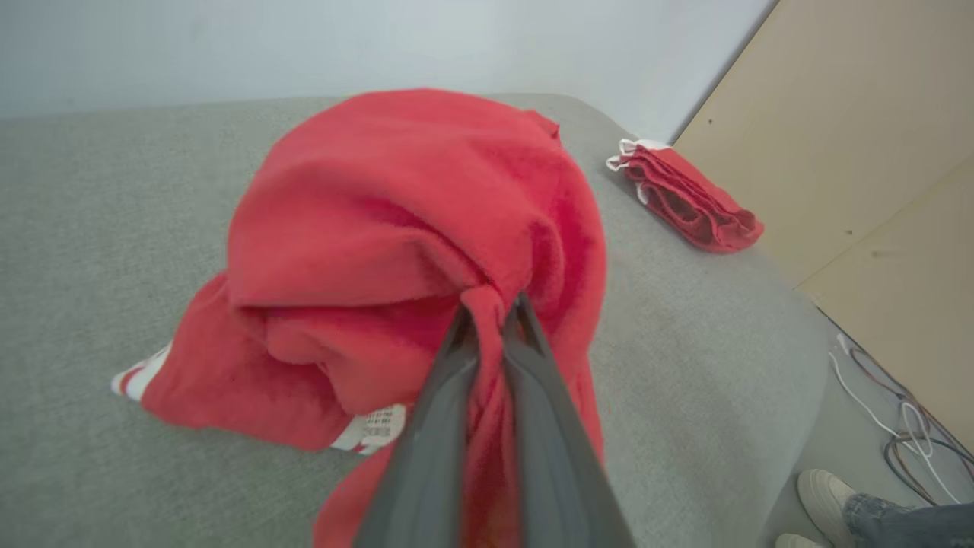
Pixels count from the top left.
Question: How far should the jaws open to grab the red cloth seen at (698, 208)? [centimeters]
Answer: Roughly 5.3 centimeters.

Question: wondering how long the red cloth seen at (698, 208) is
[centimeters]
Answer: Roughly 14.2 centimeters.

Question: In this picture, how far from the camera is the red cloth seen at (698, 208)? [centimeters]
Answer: Roughly 32.7 centimeters.

